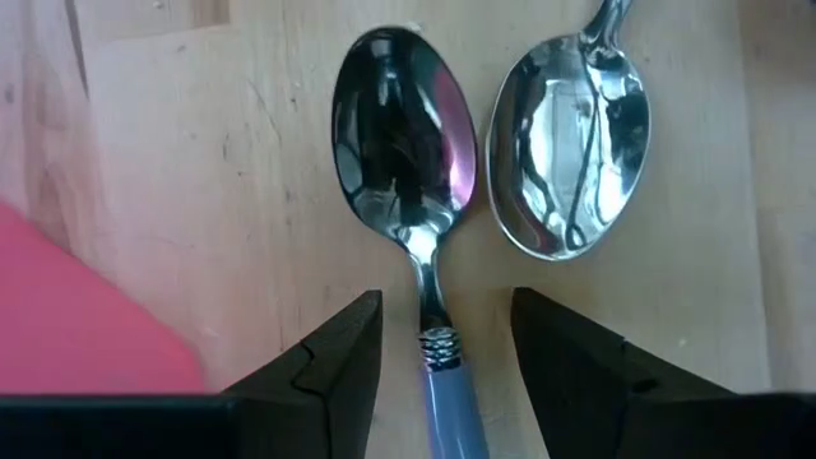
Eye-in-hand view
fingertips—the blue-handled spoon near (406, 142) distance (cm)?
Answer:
4.4cm
